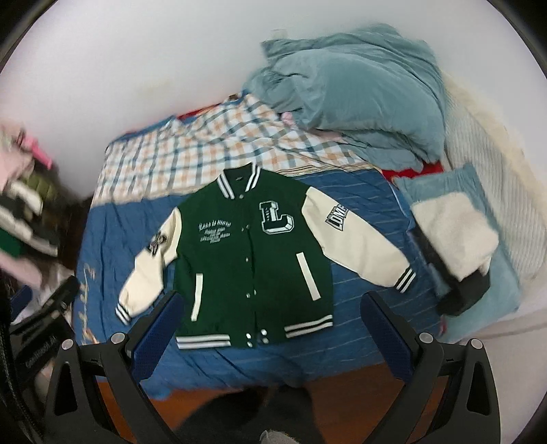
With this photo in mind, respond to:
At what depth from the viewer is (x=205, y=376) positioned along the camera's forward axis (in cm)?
50.4

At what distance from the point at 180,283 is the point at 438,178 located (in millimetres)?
1095

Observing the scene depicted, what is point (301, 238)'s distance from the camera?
0.678 m

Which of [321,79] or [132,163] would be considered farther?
[132,163]

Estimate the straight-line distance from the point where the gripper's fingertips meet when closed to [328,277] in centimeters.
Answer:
52.3

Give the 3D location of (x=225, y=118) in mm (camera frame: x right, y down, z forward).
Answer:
(-229, -559, 920)

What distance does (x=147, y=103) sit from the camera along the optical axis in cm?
95.1

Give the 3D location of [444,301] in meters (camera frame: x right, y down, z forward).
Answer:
(0.566, 0.230, 0.490)

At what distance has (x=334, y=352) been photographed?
517mm

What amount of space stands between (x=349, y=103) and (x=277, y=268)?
0.625 metres

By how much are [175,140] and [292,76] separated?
678 mm

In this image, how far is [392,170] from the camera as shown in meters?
0.782

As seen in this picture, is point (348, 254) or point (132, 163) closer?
point (348, 254)

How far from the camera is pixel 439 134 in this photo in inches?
22.58

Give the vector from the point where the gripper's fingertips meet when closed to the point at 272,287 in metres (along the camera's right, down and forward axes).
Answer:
(0.002, 0.130, 0.484)

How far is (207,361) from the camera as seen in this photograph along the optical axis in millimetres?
523

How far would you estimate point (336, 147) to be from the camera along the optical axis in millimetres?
813

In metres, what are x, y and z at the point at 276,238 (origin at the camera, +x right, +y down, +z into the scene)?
(0.014, 0.022, 0.687)

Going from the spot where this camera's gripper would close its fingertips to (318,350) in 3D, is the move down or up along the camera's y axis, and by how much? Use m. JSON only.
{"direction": "down", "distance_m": 0.306}

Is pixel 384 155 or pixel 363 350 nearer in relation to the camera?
pixel 363 350

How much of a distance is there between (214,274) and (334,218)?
0.442 meters

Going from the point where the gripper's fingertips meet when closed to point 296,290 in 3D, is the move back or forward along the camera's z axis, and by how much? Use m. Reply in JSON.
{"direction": "forward", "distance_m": 0.475}

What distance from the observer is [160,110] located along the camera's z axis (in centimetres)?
103.2

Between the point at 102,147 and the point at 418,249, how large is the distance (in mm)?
1963

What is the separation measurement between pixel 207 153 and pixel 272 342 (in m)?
0.827
